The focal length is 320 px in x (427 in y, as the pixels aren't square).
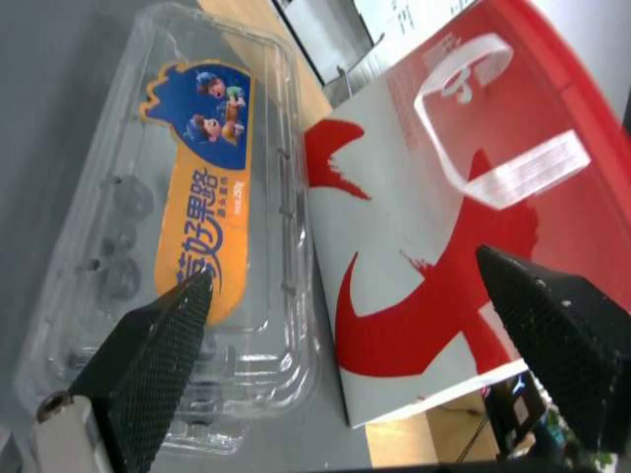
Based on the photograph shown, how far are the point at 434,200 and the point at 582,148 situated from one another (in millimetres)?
117

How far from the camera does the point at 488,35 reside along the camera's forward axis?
0.302 meters

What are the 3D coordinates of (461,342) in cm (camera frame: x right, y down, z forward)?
(13.4, 7.1, 28.9)

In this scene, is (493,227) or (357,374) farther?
(357,374)

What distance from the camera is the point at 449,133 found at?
12.73 inches

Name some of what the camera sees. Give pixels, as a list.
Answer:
- blue-orange label [208,198]

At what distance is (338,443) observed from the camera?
301mm

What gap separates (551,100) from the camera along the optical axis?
0.274 m

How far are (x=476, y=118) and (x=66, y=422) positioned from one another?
34.3cm

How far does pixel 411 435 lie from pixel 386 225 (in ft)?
0.970

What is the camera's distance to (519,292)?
0.097 meters

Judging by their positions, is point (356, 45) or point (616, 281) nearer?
point (616, 281)

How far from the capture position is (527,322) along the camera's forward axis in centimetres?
9.4

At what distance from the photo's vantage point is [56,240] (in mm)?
148

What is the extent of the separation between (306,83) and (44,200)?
551mm

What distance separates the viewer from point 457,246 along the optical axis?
11.83 inches

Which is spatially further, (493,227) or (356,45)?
(356,45)

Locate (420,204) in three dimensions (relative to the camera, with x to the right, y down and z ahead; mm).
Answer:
(108, -26, 326)
